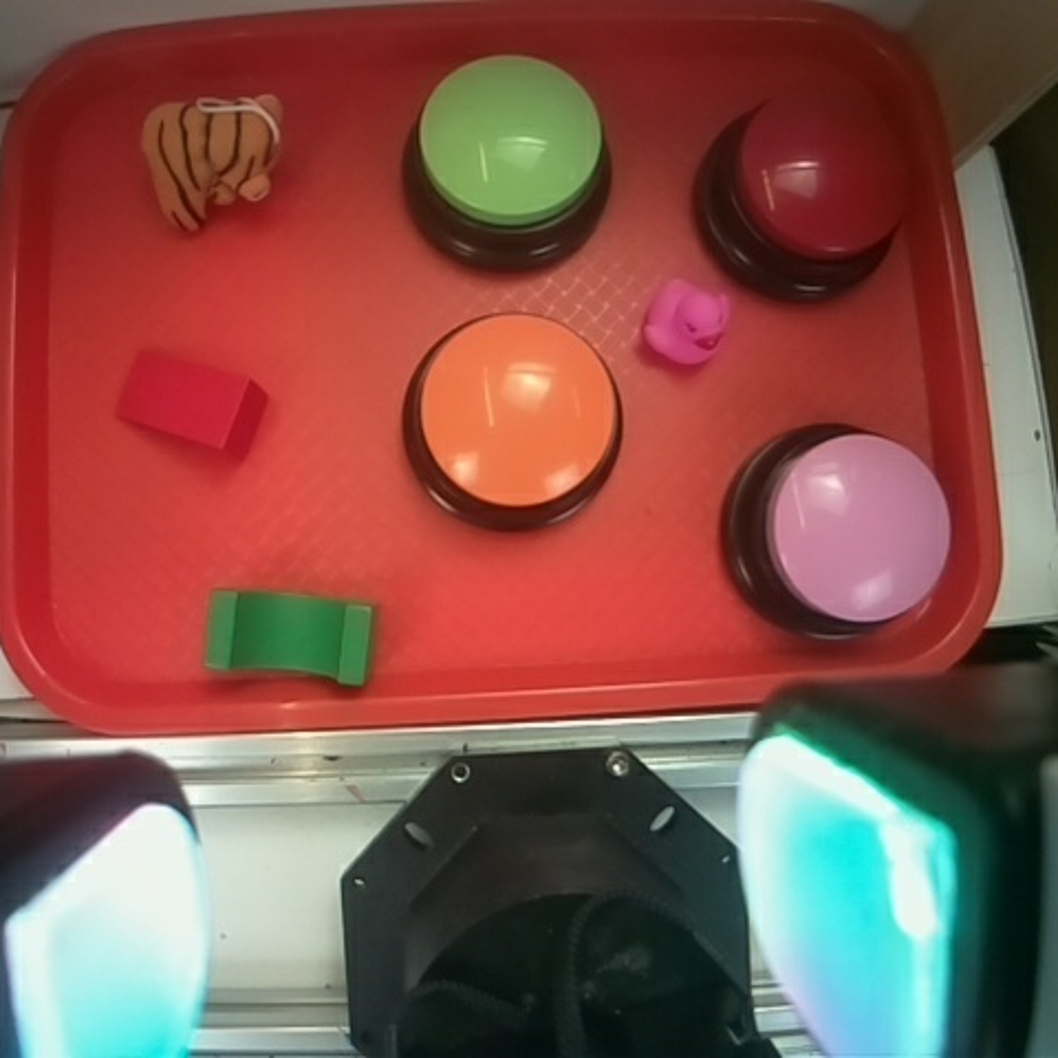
**Set the gripper width for the wedge at (x=190, y=402): how wide is it (metres)?**
0.032 m

**So how far away from us is the wedge at (x=190, y=402) in this picture (metres)?**
0.286 m

**I'd like the distance from the camera to the red button at (x=818, y=186). Use metres.**
0.277 m

